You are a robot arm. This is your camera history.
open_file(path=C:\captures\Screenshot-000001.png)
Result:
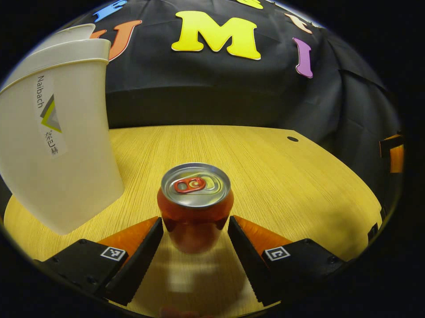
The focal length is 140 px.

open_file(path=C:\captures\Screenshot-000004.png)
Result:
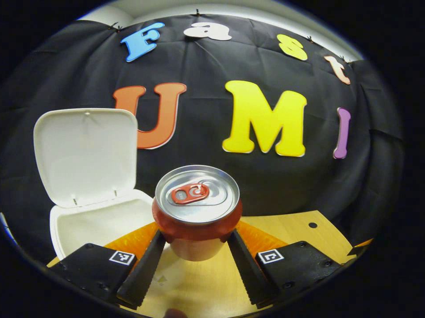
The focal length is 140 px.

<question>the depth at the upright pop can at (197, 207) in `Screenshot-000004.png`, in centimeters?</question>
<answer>8.9</answer>
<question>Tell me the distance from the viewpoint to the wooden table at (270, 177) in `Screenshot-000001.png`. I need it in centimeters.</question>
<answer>29.8</answer>
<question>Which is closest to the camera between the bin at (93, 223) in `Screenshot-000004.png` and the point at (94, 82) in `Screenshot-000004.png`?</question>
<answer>bin at (93, 223) in `Screenshot-000004.png`</answer>
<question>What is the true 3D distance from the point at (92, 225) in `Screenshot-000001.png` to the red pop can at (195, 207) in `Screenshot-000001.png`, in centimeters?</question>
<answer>20.2</answer>
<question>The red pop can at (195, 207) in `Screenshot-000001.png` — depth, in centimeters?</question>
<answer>9.2</answer>
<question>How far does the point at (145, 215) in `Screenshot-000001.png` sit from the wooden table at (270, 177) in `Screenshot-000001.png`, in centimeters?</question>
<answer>26.6</answer>
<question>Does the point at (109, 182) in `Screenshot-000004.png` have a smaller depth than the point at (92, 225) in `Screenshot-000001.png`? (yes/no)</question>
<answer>no</answer>
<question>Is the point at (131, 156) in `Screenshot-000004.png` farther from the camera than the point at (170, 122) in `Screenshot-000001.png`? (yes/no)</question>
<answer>no</answer>
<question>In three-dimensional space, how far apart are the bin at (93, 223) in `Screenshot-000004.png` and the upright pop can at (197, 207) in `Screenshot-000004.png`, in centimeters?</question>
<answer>26.2</answer>
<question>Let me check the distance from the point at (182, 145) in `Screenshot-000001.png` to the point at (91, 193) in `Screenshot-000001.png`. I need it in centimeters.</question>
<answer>27.4</answer>
